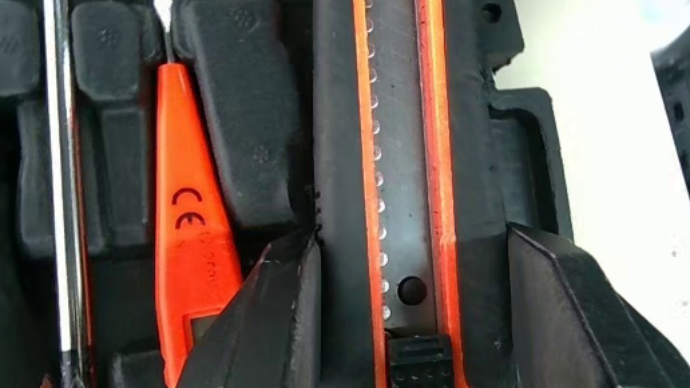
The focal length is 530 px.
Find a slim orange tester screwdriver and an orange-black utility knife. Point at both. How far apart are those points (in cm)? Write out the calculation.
Slim orange tester screwdriver: pixel (191, 229), depth: about 9.7 cm
Orange-black utility knife: pixel (383, 54), depth: about 10.4 cm
Gap in the image plane: about 4.9 cm
Depth gap = 10.4 - 9.7 = 0.7 cm
Distance = sqrt(gap in the image plane^2 + depth gap^2) = sqrt(4.9^2 + 0.7^2) = 4.9 cm
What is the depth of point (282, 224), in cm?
10.2
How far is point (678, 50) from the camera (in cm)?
30.6
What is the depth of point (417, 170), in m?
0.104
